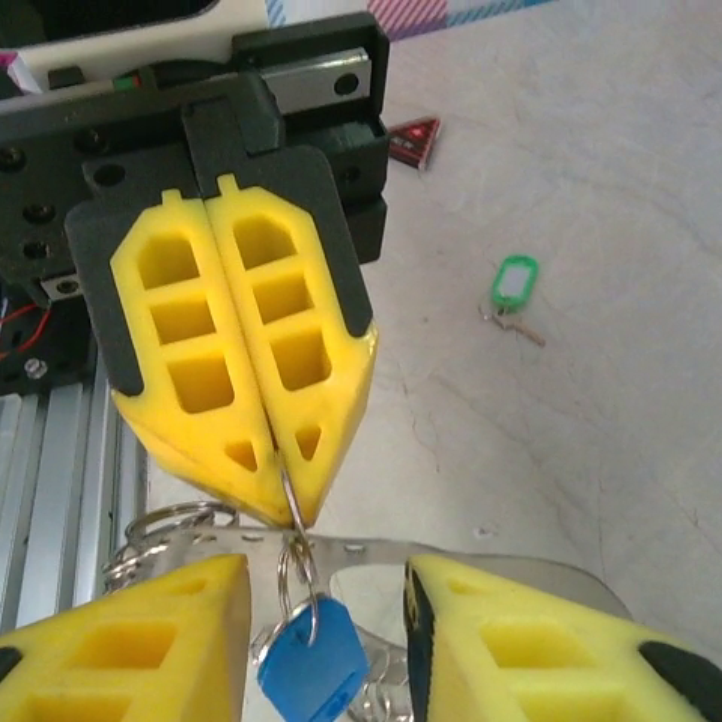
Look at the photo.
Horizontal move in the image needed to bring the blue key at column 312, row 668 to the green key at column 513, row 285: right.
toward the green key at column 513, row 285, the camera-relative depth direction for the blue key at column 312, row 668: farther
The green key at column 513, row 285 is the target; the vertical direction the blue key at column 312, row 668 needs to travel in the image is up.
